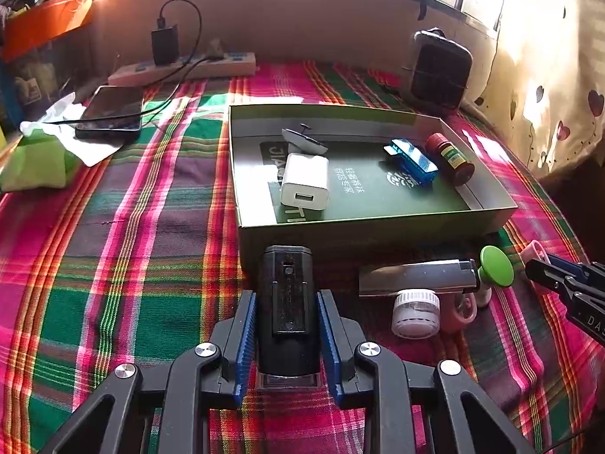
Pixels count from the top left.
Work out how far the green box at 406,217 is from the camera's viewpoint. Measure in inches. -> 5.8
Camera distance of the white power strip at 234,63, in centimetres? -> 36.7
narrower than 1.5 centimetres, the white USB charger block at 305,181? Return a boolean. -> false
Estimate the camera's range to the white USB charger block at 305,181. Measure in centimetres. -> 18.0
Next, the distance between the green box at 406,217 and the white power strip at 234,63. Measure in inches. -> 14.6
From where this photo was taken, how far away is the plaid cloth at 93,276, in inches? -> 5.6
